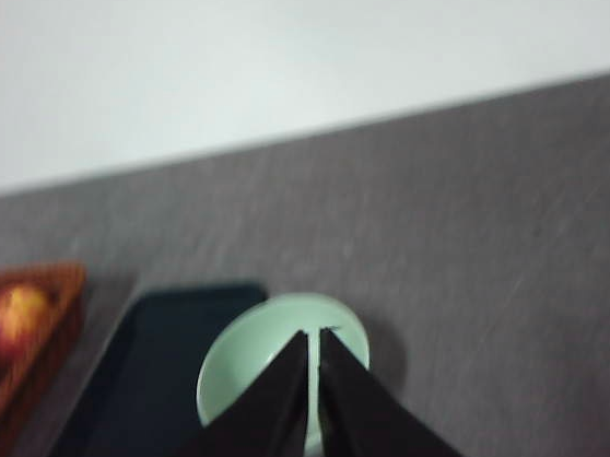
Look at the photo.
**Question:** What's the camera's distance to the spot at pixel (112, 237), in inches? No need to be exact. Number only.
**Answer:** 27

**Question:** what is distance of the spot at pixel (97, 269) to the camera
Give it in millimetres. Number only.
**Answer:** 642

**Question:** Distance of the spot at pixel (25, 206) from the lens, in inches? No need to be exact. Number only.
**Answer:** 33

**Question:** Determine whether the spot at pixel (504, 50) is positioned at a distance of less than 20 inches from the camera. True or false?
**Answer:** false

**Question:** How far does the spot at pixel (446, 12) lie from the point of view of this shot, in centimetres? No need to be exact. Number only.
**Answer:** 61

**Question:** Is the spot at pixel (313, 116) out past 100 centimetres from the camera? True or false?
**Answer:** false

